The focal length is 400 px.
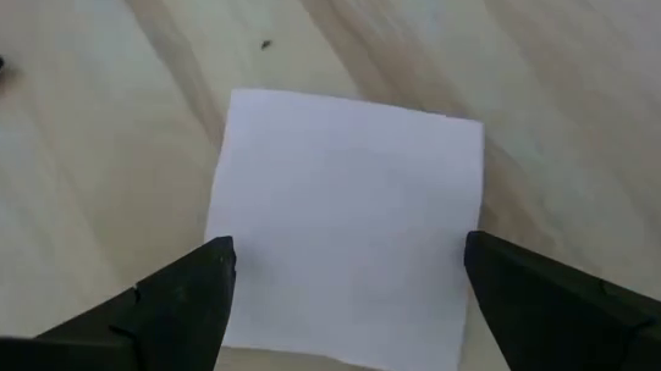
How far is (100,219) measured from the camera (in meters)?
0.120

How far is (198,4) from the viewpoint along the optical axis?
0.124 meters

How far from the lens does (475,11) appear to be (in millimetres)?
122

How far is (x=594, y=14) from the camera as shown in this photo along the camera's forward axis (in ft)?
0.399

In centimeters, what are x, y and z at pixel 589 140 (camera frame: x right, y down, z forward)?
(7.7, -1.3, 12.0)

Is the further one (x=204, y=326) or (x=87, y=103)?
(x=87, y=103)

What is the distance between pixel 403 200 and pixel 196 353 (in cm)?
6.8

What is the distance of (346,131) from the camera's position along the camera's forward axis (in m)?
0.119

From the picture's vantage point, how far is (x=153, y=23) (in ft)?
0.405

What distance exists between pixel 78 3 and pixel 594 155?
169mm

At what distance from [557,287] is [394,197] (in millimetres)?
51

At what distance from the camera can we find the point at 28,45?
0.124 m

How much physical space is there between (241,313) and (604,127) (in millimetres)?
120

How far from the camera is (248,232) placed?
11.7 centimetres

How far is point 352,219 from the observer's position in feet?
0.382

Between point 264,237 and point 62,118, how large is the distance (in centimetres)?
7.6

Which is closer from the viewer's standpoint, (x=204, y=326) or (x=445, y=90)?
(x=204, y=326)

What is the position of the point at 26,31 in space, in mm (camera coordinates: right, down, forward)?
(-101, -51, 124)

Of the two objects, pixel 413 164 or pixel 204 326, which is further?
pixel 413 164

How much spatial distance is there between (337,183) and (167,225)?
5.4cm

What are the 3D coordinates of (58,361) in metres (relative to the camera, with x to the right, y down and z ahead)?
(-0.030, 0.020, 0.042)
